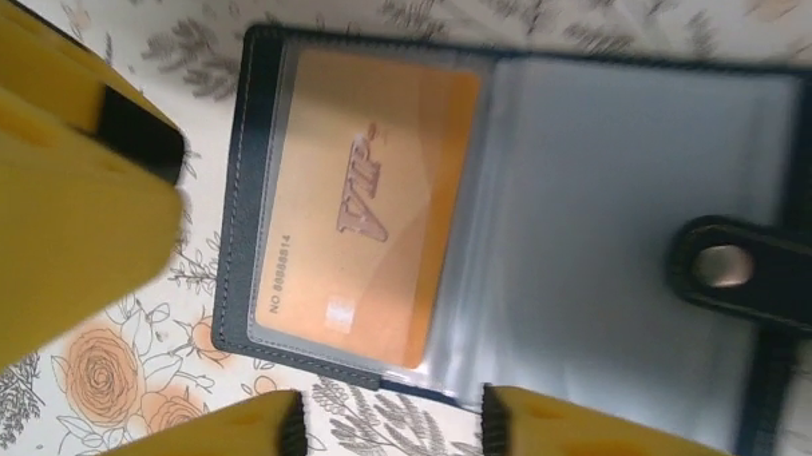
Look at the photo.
Input: Quick check: does the card holder at (454, 219) need to move right to match the stationary gripper's horizontal position? True or false?
Output: false
Input: Picture-wise, does getting the card holder at (454, 219) to the gold-orange card require moving it down or up?
Output: up
